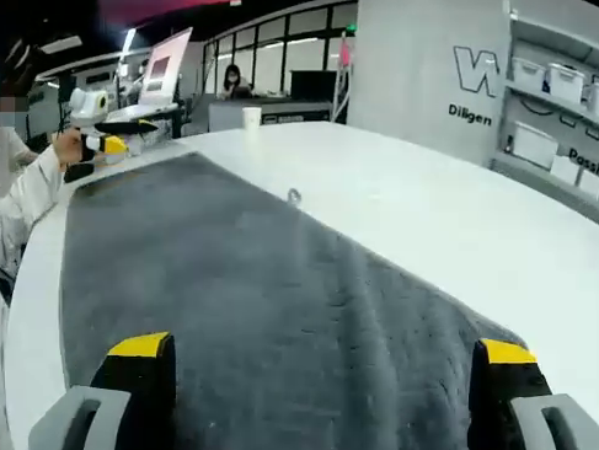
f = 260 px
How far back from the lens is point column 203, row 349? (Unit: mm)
Approximately 169 mm.
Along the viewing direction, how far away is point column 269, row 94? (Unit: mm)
Looks like 3166 mm.
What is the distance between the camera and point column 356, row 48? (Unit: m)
Around 2.407 m.
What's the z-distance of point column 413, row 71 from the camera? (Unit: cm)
Close to 215.4 cm.
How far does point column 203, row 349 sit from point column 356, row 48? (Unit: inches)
About 123.5 in.
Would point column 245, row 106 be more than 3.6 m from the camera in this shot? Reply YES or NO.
NO
